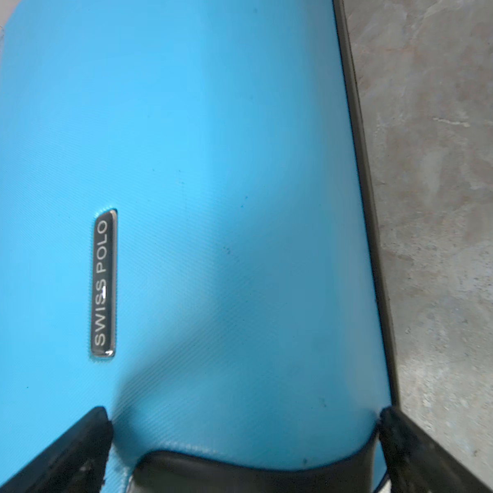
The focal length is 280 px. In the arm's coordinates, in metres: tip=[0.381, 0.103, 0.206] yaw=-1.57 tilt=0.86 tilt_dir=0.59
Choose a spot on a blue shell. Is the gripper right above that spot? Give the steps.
Blue shell: at (221, 214)
Spot straight below the gripper: (235, 423)
Error right in the picture ≈ 0.008 m, ignoring height (the point only appears left of the landing spot because of the viewpoint)
Error up in the picture ≈ 0.062 m
Picture right, in the arm's axes = (cos(yaw), sin(yaw)) = (cos(-1.57), sin(-1.57)) = (0.001, -1.000)
Picture up, in the arm's axes = (-sin(yaw), cos(yaw)) = (1.000, 0.001)
Move = error right × picture right + error up × picture up = 0.008 × (0.001, -1.000) + 0.062 × (1.000, 0.001) = (0.062, -0.008) m
Target = tip + move = (0.381, 0.103) + (0.062, -0.008) = (0.443, 0.095) m
Distance to move = √(0.062² + (-0.008)²) = 0.063 m
Lined up (within 0.02 m)? 0.063 ≥ 0.02, so no
